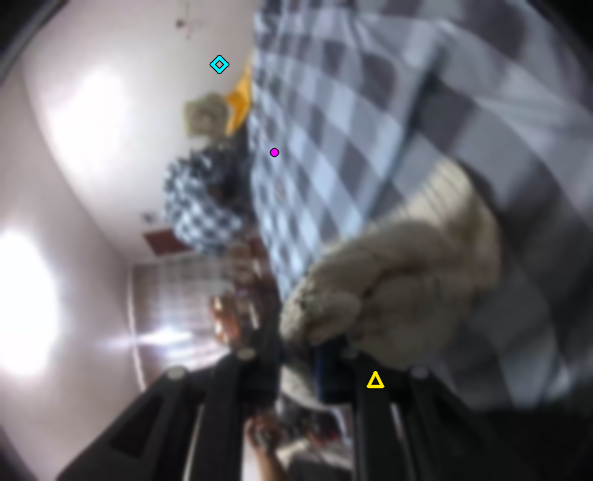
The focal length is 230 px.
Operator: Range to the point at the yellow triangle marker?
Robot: approx. 0.06 m
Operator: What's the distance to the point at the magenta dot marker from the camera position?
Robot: approx. 0.61 m
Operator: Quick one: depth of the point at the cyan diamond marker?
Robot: approx. 1.22 m
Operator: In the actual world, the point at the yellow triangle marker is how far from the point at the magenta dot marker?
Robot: approx. 0.65 m
